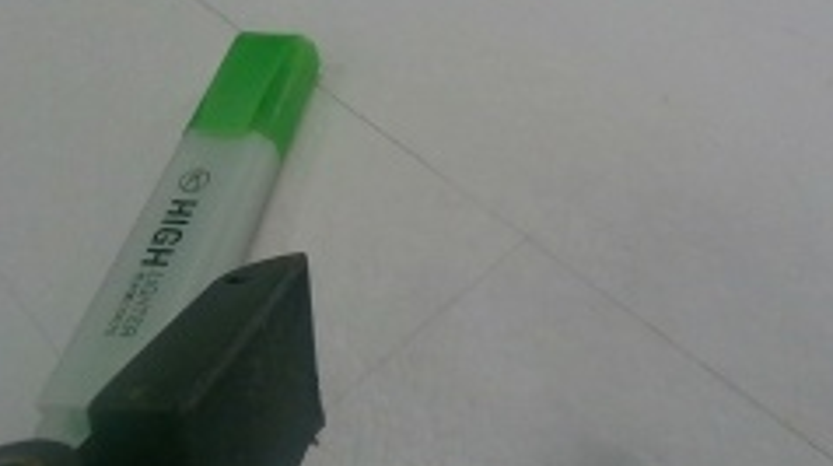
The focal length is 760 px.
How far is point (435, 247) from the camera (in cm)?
18.0
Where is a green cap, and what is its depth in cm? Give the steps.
Pixel: (260, 92)
Edge pixels: (219, 72), (303, 105)
Apparent span = sqrt((303 - 219)**2 + (105 - 72)**2) = 90 px
True span ~ 2.3 cm
Distance = focal length * true span / apparent span = 760 * 2.3 / 90 = 19.4 cm
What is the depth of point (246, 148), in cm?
18.2
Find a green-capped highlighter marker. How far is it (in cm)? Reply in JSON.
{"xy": [187, 247], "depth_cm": 16.2}
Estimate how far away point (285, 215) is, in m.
0.187
